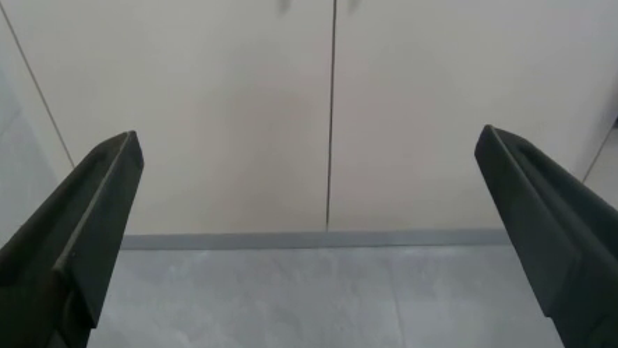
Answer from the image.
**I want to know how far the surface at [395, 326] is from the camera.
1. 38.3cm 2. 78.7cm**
2

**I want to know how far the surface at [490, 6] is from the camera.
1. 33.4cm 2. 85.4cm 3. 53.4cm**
3

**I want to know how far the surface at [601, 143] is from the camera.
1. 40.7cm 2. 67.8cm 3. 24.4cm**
2

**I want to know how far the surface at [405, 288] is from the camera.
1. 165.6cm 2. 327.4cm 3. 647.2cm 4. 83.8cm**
4

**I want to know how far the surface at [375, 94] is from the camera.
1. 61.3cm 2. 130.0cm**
1

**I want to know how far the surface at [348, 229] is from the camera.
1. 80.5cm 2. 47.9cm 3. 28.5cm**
1

